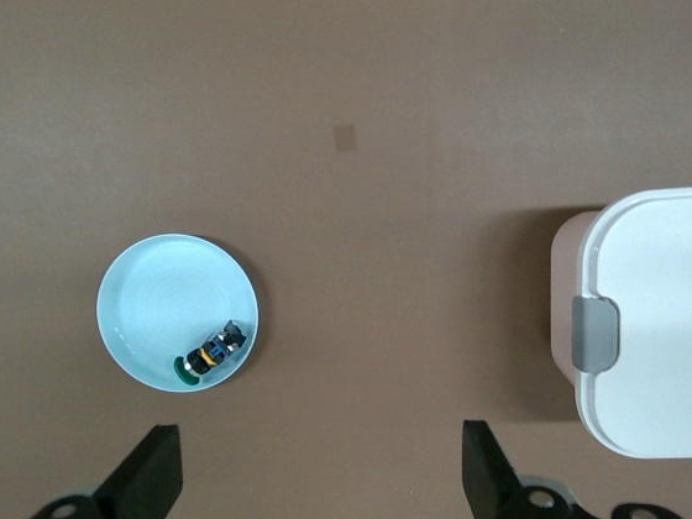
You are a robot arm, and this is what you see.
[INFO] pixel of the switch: Switch not visible.
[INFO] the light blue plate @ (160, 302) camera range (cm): 56.4
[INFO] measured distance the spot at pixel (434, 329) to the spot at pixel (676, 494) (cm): 37.1
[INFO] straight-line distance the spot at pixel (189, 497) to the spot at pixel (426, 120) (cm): 53.7
